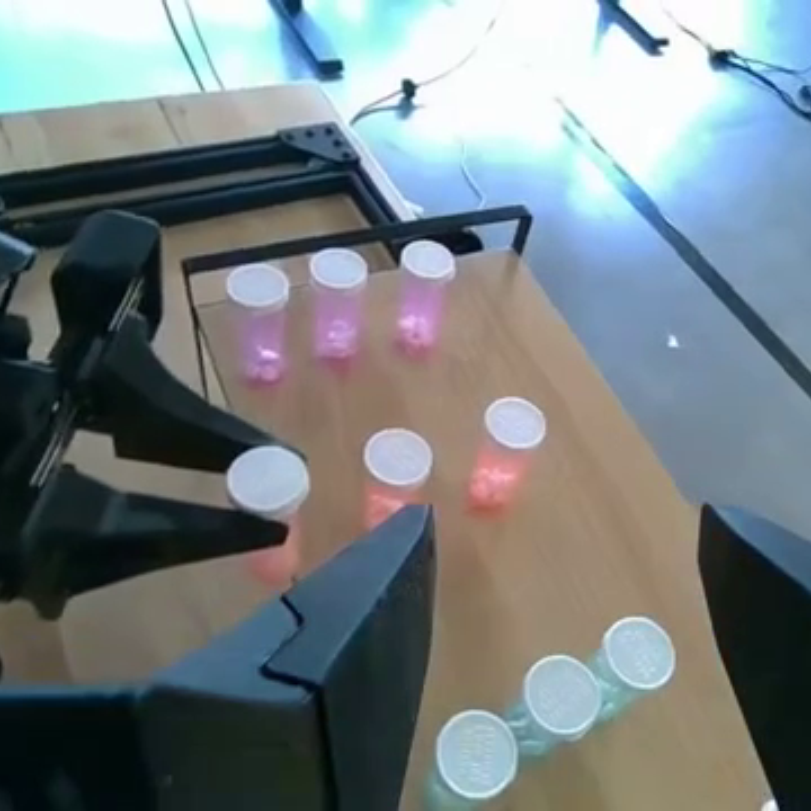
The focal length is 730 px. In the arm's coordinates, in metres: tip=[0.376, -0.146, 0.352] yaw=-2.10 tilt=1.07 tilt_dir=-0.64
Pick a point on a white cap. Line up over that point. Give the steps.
White cap: pixel (478, 753)
Going straight down, the gripper lands at: (447, 776)
Error right in the picture ~ 0.010 m
Error up in the picture ~ 0.007 m
Picture right, in the arm's axes = (cos(yaw), sin(yaw)) = (cos(-2.10), sin(-2.10)) = (-0.505, -0.863)
Picture up, in the arm's axes = (-sin(yaw), cos(yaw)) = (0.863, -0.505)
Move = error right * picture right + error up * picture up = 0.010 * (-0.505, -0.863) + 0.007 * (0.863, -0.505) = (0.001, -0.012) m
New position = tip + move = (0.376, -0.146) + (0.001, -0.012) = (0.377, -0.158) m
Length of the move = sqrt(0.001**2 + (-0.012)**2) = 0.012 m
Lined up to begin with (within 0.02 m)? 0.012 < 0.02, so yes
